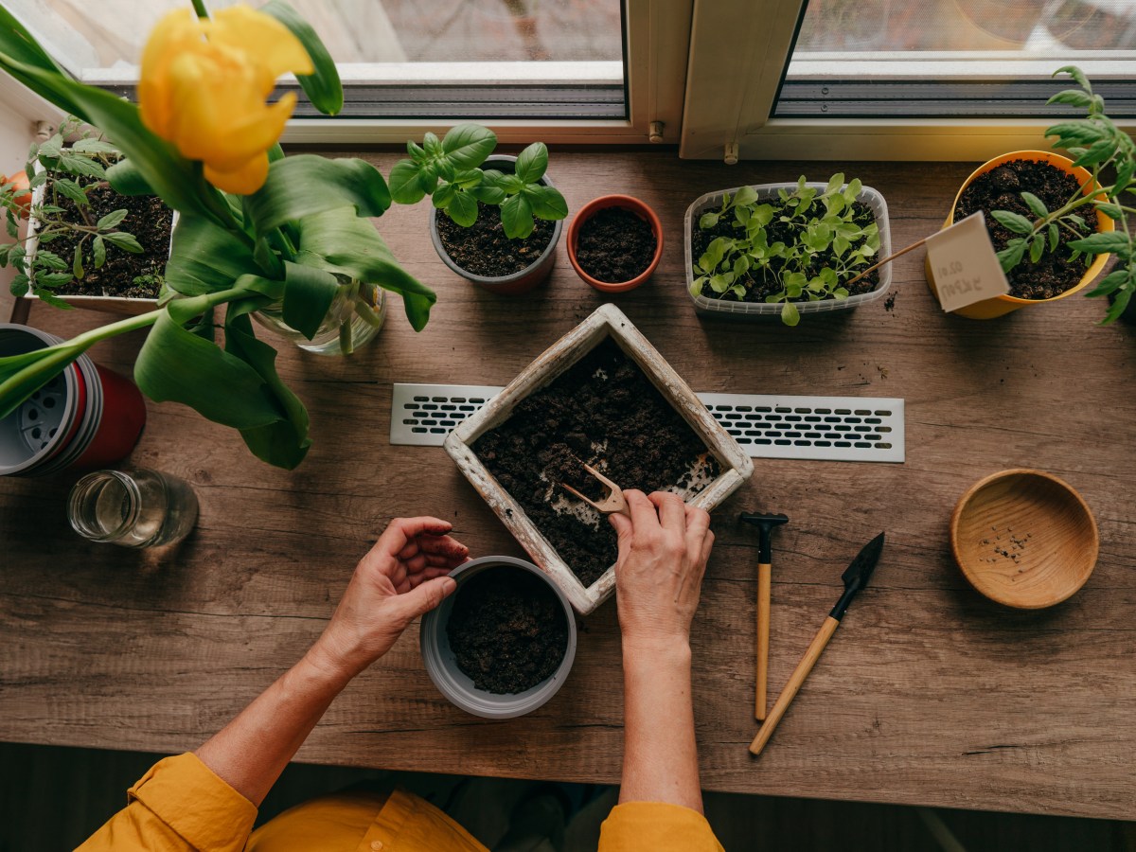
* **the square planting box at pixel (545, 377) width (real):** 0.196 m
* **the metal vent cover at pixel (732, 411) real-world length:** 0.481 m
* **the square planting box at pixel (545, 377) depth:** 0.722 m
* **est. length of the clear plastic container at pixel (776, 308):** 0.183 m
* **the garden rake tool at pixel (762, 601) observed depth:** 0.728 m
